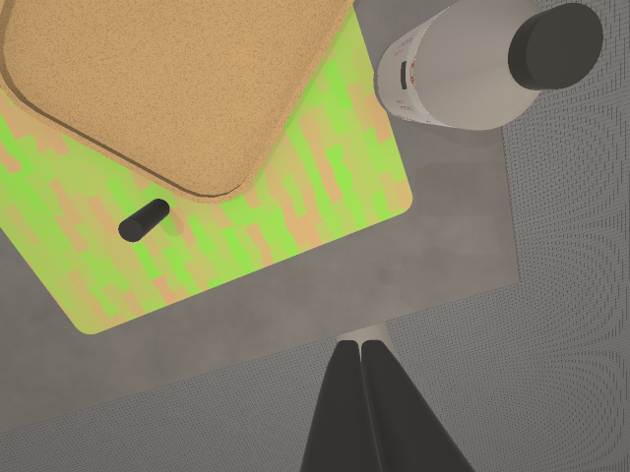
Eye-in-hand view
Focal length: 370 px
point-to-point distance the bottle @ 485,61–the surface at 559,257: 146.2cm.
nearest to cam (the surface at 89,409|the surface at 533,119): The surface at 533,119.
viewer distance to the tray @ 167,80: 31.1cm.
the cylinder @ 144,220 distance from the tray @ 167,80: 12.1cm.
